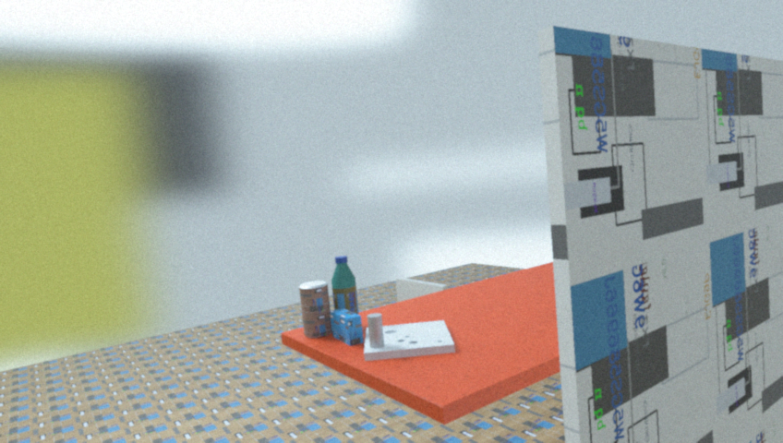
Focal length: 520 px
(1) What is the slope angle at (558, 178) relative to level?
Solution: 90°
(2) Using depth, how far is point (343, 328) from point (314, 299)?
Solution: 104 mm
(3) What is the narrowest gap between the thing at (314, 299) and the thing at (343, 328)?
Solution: 11 mm
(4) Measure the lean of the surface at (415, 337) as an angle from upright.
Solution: 88°
